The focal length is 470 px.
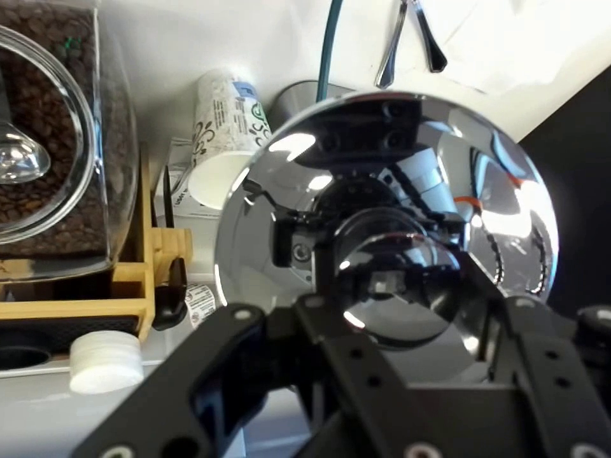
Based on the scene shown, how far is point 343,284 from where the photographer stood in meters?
0.16

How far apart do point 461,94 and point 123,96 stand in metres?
0.37

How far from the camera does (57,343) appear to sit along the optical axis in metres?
0.44

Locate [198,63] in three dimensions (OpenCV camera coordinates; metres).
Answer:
(-0.099, -0.153, 0.433)

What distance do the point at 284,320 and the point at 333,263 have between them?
3.8 centimetres

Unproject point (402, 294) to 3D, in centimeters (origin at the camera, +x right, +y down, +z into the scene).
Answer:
(3.3, 2.2, 16.1)

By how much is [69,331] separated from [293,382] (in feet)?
1.22

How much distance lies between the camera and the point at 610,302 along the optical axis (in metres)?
0.55

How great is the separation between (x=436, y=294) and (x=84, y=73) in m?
0.25

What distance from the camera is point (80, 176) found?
28.4 cm

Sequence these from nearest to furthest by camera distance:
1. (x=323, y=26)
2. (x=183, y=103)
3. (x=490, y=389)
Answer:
(x=490, y=389) → (x=323, y=26) → (x=183, y=103)

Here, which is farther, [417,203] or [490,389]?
[417,203]

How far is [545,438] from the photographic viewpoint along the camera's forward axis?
0.237 feet

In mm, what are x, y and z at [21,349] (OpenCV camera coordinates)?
(-248, 105, 406)

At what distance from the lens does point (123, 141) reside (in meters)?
0.33

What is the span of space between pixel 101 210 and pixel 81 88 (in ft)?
0.26

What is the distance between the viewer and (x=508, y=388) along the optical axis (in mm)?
95

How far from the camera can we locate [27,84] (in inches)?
10.48

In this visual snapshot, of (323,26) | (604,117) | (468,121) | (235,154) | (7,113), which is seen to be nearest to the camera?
(468,121)

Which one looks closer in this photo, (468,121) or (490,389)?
(490,389)

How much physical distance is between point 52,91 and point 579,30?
491 millimetres

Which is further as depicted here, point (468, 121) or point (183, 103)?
point (183, 103)

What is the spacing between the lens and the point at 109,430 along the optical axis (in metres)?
0.08
